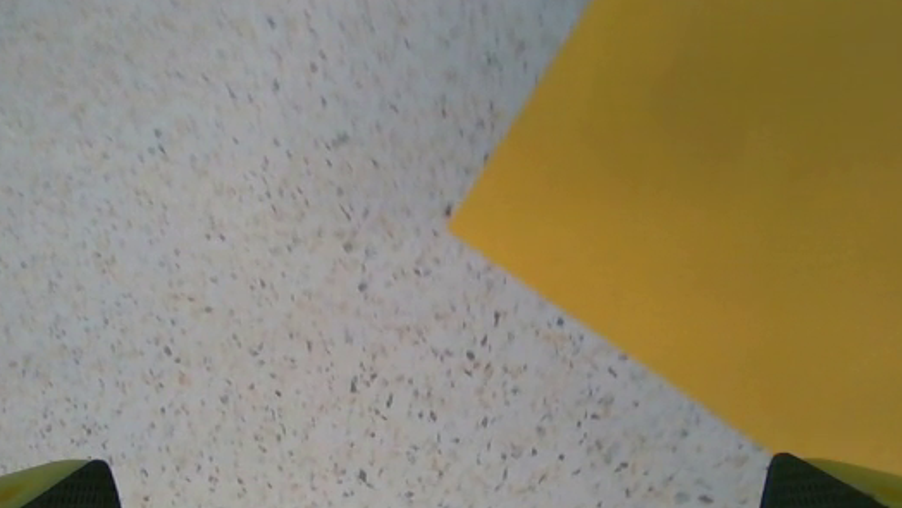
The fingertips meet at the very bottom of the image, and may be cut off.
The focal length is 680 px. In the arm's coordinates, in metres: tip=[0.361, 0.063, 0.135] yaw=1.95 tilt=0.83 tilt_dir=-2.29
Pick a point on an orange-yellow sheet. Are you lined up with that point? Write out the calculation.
Orange-yellow sheet: at (732, 176)
Going straight down, the gripper lands at: (625, 452)
Offset right in the image ≈ 0.038 m
Offset up in the image ≈ 0.080 m
Image right, in the arm's axes = (cos(yaw), sin(yaw)) = (cos(1.95), sin(1.95)) = (-0.370, 0.929)
Image up, in the arm's axes = (-sin(yaw), cos(yaw)) = (-0.929, -0.370)
Move = offset right · image right + offset up · image up = 0.038 · (-0.370, 0.929) + 0.080 · (-0.929, -0.370) = (-0.088, 0.006) m
New position = tip + move = (0.361, 0.063) + (-0.088, 0.006) = (0.273, 0.069) m
Length of the move = √((-0.088)² + 0.006²) = 0.088 m
Lined up (within 0.02 m)? 0.088 ≥ 0.02, so no
